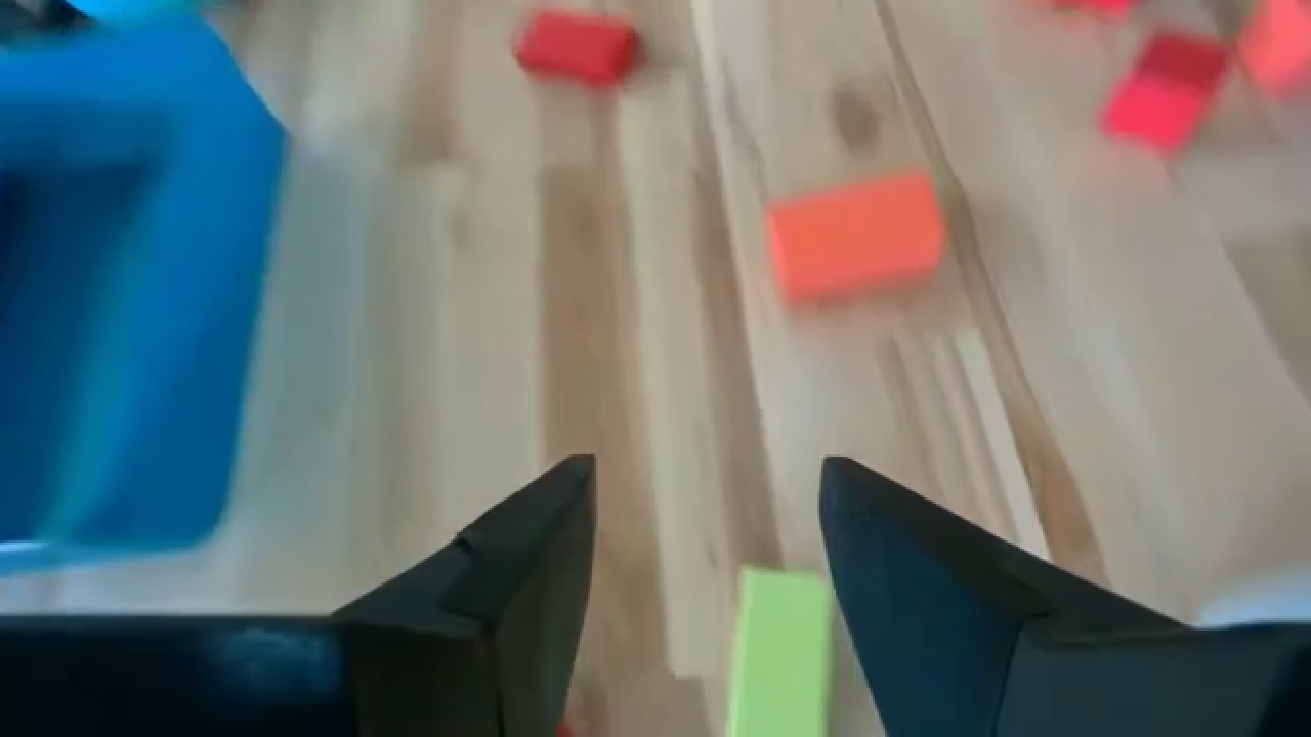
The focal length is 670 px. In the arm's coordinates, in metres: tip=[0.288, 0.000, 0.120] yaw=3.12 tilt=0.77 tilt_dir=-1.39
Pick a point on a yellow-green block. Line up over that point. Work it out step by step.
Yellow-green block: at (785, 613)
Spot straight below the gripper: (763, 575)
Gap right in the image: about 0.007 m
Gap up in the image: about -0.012 m
Image right, in the arm's axes = (cos(yaw), sin(yaw)) = (cos(3.12), sin(3.12)) = (-1.000, 0.022)
Image up, in the arm's axes = (-sin(yaw), cos(yaw)) = (-0.022, -1.000)
Move = gap right * image right + gap up * image up = 0.007 * (-1.000, 0.022) + (-0.012) * (-0.022, -1.000) = (-0.007, 0.012) m
Target = tip + move = (0.288, 0.000) + (-0.007, 0.012) = (0.281, 0.012) m
Distance to move = sqrt((-0.007)^2 + 0.012^2) = 0.014 m
Lined up to begin with (within 0.02 m)? 0.014 < 0.02, so yes
